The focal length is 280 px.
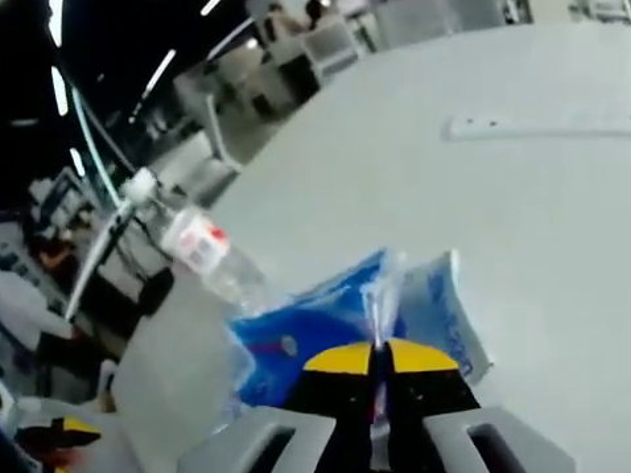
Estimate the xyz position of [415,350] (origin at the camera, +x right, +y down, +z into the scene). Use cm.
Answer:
(3.5, 4.3, 9.2)

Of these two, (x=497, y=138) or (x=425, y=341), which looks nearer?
(x=425, y=341)

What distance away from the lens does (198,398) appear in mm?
250

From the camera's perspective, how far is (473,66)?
393mm

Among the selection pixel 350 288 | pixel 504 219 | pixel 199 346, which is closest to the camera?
pixel 350 288

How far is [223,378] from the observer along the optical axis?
25.0 cm

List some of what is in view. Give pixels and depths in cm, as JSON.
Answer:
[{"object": "blue packet", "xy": [317, 336], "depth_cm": 15.0}, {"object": "bottle", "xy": [206, 249], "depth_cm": 24.9}, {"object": "flat white strip", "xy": [556, 127], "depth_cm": 20.5}]

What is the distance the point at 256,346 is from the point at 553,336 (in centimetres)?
20.1

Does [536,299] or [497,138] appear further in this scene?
[497,138]

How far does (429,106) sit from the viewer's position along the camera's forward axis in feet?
1.212

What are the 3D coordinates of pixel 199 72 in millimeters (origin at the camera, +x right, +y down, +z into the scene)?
(-1946, -2465, 3581)

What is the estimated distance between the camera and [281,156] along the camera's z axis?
1.752ft

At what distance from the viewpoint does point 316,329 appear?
149 mm

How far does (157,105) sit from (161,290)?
14.333ft

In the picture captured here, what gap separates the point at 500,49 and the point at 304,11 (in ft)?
9.885

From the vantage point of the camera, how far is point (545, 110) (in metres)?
0.229

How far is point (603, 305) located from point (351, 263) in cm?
21.3

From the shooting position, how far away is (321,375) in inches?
3.20
